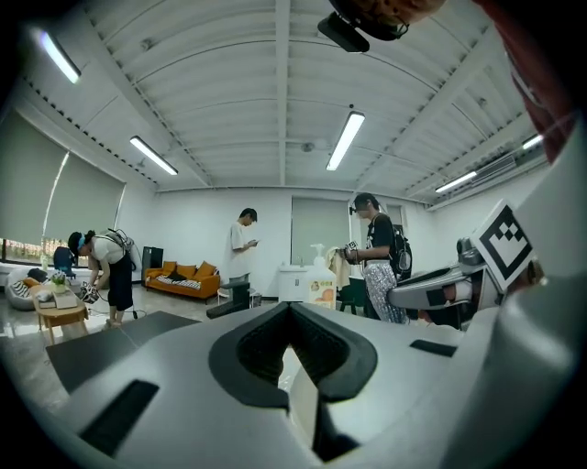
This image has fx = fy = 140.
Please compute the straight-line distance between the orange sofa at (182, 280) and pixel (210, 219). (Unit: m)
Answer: 1.57 metres
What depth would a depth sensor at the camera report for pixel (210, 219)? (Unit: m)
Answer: 3.15 metres
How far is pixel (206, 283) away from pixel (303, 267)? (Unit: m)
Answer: 2.03 metres
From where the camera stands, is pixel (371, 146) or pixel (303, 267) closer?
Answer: pixel (371, 146)
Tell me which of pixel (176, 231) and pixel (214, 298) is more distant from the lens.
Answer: pixel (176, 231)
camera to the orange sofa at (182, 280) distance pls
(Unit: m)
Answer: 2.46 metres
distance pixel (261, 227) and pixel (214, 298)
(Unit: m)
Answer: 1.91 metres
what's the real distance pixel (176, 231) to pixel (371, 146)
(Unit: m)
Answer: 4.74 metres
